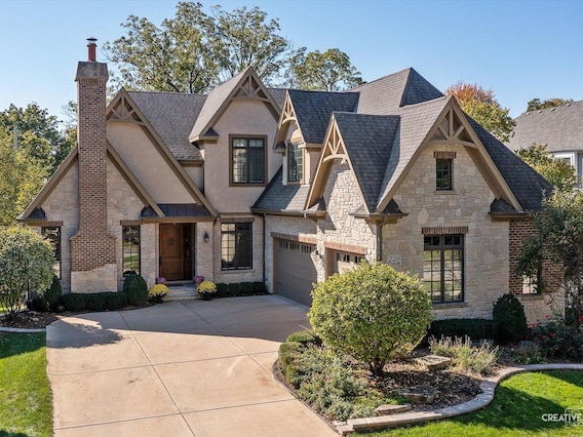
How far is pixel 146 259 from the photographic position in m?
21.0

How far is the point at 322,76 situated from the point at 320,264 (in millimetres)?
27543

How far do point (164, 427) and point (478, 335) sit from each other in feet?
28.7

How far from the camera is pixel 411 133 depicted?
1584 centimetres

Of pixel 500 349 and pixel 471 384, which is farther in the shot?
pixel 500 349

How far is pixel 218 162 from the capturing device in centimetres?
2292

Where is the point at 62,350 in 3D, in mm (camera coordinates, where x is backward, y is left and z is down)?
(-14328, 5588, 3212)

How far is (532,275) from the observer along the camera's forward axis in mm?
15773

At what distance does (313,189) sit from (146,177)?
727 cm

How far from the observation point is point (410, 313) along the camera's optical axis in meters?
11.6

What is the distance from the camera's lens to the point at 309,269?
763 inches

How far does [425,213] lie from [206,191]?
1000 cm

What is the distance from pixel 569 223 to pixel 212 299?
41.8ft

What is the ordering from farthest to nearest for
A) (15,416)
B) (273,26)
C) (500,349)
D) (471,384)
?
(273,26), (500,349), (471,384), (15,416)

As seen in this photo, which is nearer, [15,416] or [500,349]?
[15,416]

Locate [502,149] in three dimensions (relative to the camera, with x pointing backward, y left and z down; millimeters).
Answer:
(-18187, -6521, -2142)

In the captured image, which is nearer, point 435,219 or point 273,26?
point 435,219

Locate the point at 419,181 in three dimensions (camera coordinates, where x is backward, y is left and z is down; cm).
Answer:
(-1547, -336, -99)

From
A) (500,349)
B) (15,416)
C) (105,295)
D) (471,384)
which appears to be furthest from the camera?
(105,295)

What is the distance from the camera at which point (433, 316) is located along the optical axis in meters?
12.2

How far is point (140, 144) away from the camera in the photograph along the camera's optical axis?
2167 cm

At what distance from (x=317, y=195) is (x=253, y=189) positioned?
5759mm

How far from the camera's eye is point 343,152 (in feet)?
53.4
